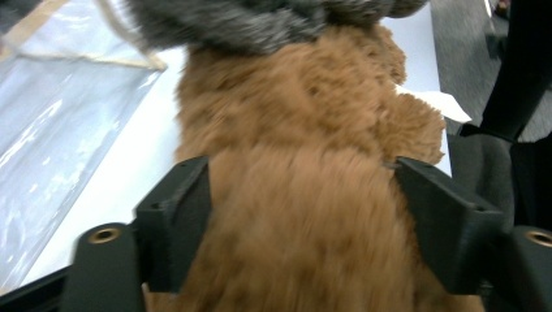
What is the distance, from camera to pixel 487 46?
4.061 ft

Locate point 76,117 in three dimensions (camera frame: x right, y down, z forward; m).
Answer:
(-0.204, -0.039, 0.286)

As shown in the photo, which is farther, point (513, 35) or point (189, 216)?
point (513, 35)

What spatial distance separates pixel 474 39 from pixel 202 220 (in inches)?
63.06

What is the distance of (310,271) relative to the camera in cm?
9.9

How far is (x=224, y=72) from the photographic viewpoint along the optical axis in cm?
14.2

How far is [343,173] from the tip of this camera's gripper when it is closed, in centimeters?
1.8

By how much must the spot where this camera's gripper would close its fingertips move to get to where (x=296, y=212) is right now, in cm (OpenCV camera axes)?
(-0.2, 1.4, -0.7)

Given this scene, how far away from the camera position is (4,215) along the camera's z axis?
23.4 centimetres

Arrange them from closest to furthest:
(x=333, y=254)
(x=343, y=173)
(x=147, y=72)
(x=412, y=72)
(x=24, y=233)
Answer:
1. (x=333, y=254)
2. (x=343, y=173)
3. (x=24, y=233)
4. (x=412, y=72)
5. (x=147, y=72)

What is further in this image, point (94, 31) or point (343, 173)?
point (94, 31)

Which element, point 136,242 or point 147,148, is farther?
point 147,148

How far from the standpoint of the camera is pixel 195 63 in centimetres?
14.8

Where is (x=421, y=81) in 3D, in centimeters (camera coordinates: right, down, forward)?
(14.2, -7.4, 27.6)

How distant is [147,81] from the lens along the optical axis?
306mm

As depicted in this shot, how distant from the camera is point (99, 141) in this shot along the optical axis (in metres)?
0.27

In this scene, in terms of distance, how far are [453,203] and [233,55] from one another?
0.382 ft

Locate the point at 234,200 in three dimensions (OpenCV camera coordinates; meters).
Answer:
(-0.014, 0.015, 0.097)

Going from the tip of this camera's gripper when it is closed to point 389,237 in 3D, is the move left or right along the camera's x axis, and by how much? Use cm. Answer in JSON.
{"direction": "right", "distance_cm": 2.5}

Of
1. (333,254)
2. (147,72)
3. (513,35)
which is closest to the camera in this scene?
(333,254)

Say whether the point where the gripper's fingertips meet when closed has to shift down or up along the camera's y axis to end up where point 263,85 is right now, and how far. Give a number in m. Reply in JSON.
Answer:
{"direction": "up", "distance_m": 0.041}

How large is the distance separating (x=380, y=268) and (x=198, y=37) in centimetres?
12.3

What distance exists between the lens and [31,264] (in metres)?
0.21

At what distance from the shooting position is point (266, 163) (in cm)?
12.0

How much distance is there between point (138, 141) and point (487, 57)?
57.11 inches

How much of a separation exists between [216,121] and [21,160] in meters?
0.25

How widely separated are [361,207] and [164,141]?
8.55 inches
